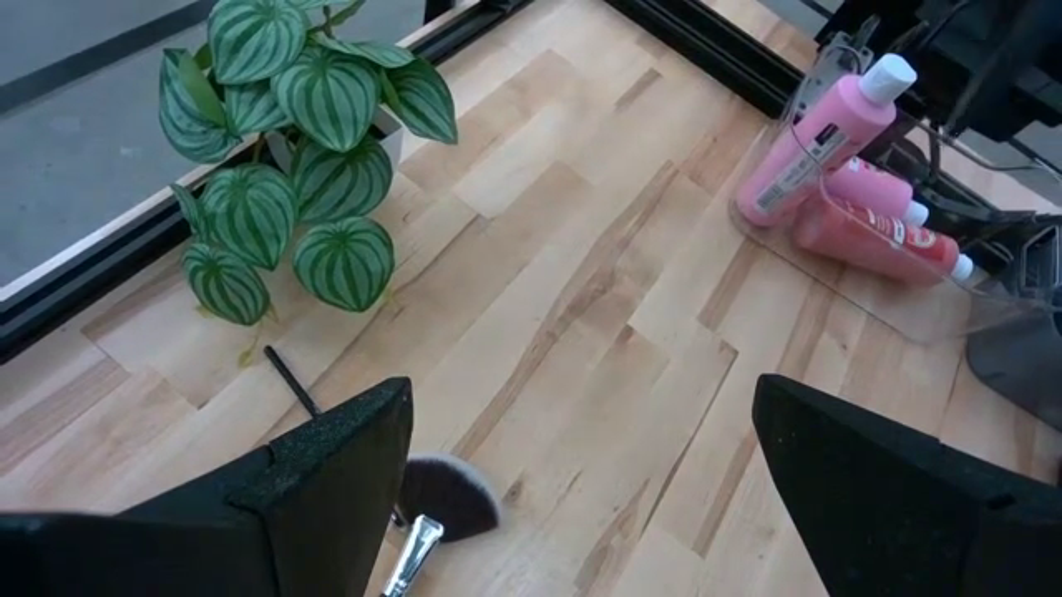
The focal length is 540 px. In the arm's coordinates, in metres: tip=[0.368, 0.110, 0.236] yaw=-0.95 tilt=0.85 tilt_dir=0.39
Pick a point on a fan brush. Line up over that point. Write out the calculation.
Fan brush: at (435, 501)
Where the gripper would land: (455, 517)
Error right in the picture ≈ -0.012 m
Error up in the picture ≈ 0.009 m
Picture right, in the arm's axes = (cos(yaw), sin(yaw)) = (cos(-0.95), sin(-0.95)) = (0.582, -0.813)
Picture up, in the arm's axes = (-sin(yaw), cos(yaw)) = (0.813, 0.582)
Move = error right · picture right + error up · picture up = -0.012 · (0.582, -0.813) + 0.009 · (0.813, 0.582) = (0.000, 0.015) m
Target = tip + move = (0.368, 0.110) + (0.000, 0.015) = (0.368, 0.125) m
Distance to move = √(0.000² + 0.015²) = 0.015 m
Lined up already (within 0.02 m)? 0.015 < 0.02, so yes
